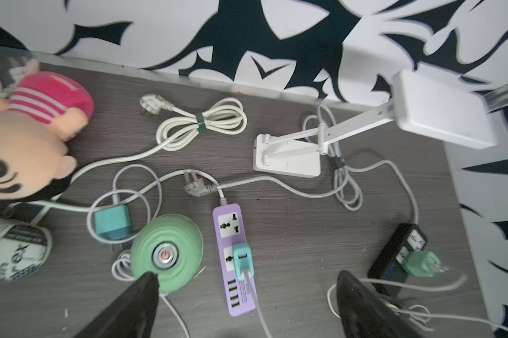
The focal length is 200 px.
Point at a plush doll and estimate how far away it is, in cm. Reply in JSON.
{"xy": [14, 144], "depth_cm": 23.9}
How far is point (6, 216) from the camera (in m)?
0.282
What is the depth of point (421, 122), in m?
0.210
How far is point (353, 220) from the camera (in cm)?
43.6
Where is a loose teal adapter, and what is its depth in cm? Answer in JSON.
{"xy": [111, 221], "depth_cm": 29.9}
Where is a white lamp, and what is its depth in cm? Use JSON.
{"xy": [288, 153], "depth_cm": 36.3}
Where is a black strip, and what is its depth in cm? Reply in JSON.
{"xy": [396, 253], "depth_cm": 40.9}
